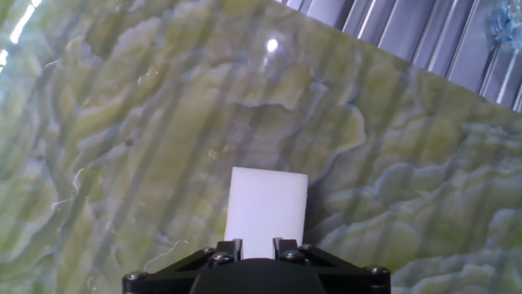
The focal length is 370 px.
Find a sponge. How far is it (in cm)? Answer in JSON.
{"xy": [267, 210], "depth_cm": 32.5}
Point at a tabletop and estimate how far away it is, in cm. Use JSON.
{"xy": [122, 140], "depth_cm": 35.1}
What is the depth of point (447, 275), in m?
0.361
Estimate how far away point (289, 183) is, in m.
0.329
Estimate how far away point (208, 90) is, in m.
0.361
